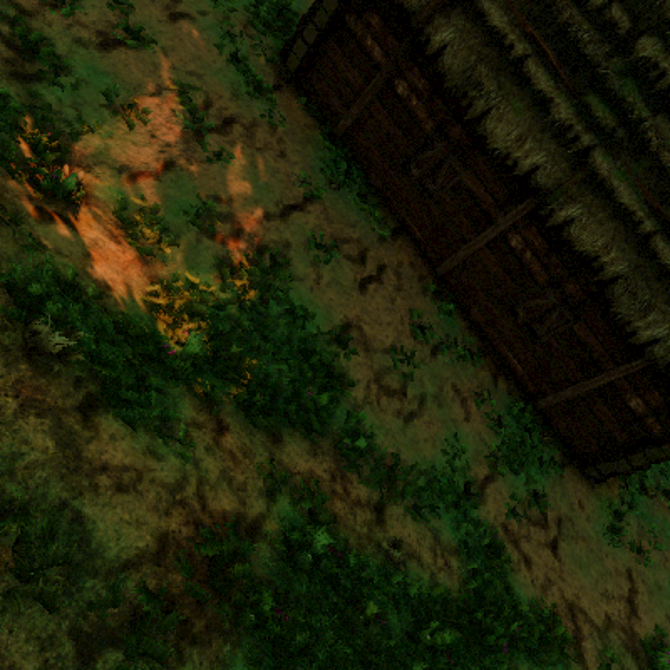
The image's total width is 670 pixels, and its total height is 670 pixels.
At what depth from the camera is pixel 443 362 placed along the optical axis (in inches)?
453

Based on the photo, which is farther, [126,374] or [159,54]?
[159,54]

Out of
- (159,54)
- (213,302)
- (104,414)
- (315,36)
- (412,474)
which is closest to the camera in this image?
(104,414)

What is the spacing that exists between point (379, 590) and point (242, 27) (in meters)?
12.2

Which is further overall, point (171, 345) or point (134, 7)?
point (134, 7)

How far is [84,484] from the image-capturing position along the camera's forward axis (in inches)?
166

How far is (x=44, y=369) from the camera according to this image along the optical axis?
470cm

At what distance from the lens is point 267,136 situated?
1145cm

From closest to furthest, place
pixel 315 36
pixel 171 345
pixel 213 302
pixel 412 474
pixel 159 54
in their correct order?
1. pixel 171 345
2. pixel 213 302
3. pixel 412 474
4. pixel 159 54
5. pixel 315 36

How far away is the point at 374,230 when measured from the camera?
12.1 metres

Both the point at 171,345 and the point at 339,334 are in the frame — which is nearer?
the point at 171,345

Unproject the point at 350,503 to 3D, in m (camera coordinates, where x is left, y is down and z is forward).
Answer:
(-0.24, 2.59, 8.05)

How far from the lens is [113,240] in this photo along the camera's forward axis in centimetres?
810

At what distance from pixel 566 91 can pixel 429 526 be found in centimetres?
832

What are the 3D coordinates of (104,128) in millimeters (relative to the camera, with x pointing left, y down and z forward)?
(3804, -3377, 9052)

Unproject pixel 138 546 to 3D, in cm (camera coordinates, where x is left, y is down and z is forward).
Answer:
(162, 175, 427)

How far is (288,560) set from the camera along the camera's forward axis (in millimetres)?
5852

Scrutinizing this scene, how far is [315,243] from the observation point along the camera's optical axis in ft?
35.3

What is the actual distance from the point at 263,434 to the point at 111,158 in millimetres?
5136

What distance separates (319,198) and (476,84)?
3.66 meters

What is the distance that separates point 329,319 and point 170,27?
677cm

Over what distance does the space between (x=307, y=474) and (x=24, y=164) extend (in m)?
5.74

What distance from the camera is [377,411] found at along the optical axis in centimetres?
974
